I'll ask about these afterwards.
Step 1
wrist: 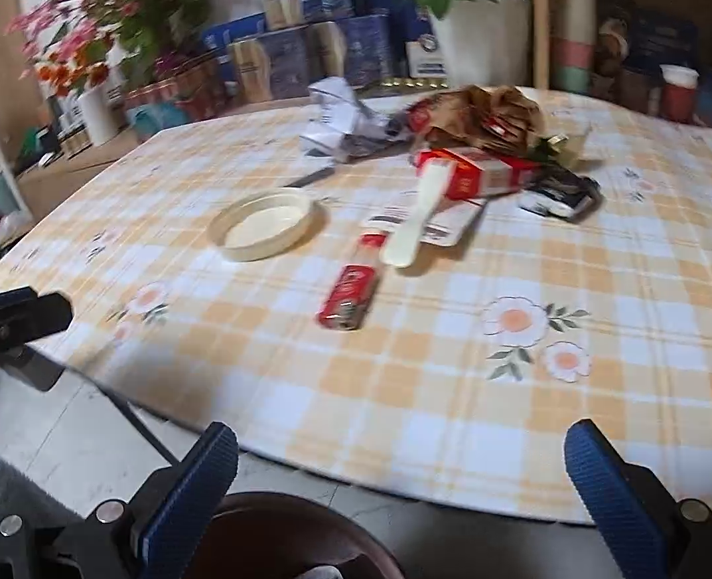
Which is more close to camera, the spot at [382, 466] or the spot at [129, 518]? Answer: That would be the spot at [129, 518].
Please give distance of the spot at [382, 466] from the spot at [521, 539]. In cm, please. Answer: It's about 52.3cm.
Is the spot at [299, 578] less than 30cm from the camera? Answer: No
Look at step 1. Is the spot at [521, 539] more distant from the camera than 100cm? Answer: No
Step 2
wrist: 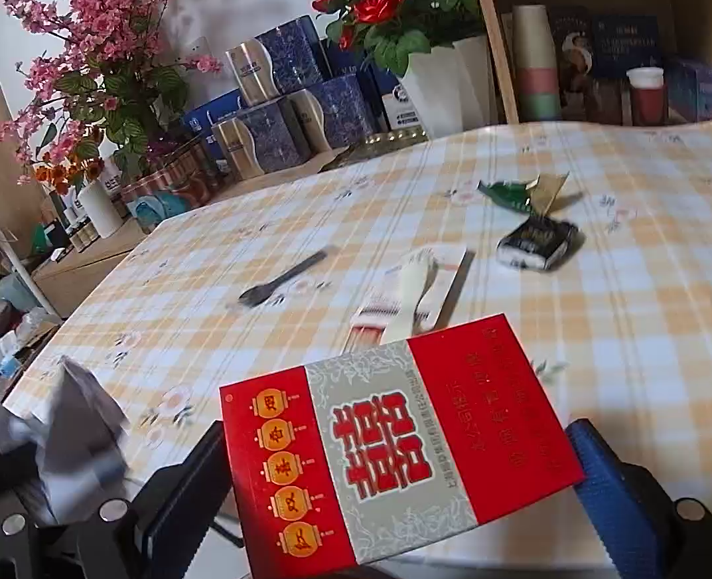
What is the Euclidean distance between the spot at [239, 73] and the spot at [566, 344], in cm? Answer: Straight line: 90.4cm.
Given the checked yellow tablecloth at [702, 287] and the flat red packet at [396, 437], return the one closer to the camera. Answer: The flat red packet is nearer the lens.
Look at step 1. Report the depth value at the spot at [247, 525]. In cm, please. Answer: Maybe 33.3cm.
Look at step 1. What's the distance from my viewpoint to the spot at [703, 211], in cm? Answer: 26.6cm, roughly.
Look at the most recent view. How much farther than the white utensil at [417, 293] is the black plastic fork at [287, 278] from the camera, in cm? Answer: 11.6cm behind.
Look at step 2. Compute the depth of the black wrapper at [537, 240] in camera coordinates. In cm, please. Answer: About 30.6cm.
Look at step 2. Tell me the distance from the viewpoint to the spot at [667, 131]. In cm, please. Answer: Its depth is about 44.9cm.
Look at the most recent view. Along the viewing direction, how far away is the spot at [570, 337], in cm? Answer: Approximately 23.8cm.
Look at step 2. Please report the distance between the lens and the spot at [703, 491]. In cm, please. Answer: The camera is 12.5cm from the spot at [703, 491].
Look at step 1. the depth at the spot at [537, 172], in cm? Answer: Roughly 30.8cm from the viewpoint.
